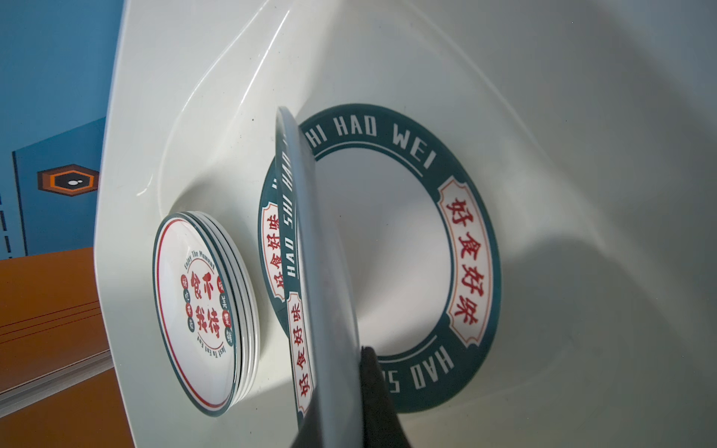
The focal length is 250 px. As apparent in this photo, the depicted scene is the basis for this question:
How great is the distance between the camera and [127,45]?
0.17 m

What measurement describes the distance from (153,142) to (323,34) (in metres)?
0.18

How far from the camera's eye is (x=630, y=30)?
3.61 inches

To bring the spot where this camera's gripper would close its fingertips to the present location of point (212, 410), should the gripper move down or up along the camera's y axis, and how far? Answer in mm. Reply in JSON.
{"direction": "down", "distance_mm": 134}

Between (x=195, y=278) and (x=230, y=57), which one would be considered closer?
(x=230, y=57)

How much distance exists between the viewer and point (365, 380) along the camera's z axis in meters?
0.07

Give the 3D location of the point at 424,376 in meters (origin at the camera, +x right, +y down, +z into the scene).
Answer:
(0.042, 0.084, 0.142)

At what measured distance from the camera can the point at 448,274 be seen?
130 mm

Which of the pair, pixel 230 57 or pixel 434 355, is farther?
pixel 230 57

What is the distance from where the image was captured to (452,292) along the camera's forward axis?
0.13m

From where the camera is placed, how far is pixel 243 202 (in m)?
0.25

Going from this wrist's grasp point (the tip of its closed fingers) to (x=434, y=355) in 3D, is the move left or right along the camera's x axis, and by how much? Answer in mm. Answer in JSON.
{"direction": "right", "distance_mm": 48}

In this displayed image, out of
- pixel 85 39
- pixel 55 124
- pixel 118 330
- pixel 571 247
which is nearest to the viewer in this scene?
pixel 571 247

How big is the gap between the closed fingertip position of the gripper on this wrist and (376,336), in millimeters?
76

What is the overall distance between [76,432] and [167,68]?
0.93 metres

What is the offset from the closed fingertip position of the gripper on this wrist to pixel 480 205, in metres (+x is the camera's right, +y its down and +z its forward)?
(0.058, -0.055, 0.016)

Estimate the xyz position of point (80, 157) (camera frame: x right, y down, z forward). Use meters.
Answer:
(-0.249, -0.051, 0.232)

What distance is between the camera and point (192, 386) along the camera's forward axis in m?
0.29

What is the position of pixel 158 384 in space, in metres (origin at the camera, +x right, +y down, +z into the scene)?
(-0.241, 0.197, 0.316)

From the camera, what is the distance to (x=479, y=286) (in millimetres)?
119

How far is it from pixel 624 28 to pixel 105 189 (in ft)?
1.24

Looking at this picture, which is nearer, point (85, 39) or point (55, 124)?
point (85, 39)

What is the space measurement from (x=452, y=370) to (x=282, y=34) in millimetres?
229

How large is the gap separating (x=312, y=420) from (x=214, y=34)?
0.723 ft

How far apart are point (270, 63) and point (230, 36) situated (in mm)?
30

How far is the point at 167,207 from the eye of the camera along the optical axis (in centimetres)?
29.6

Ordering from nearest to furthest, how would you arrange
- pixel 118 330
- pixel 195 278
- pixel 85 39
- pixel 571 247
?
pixel 571 247 < pixel 85 39 < pixel 195 278 < pixel 118 330
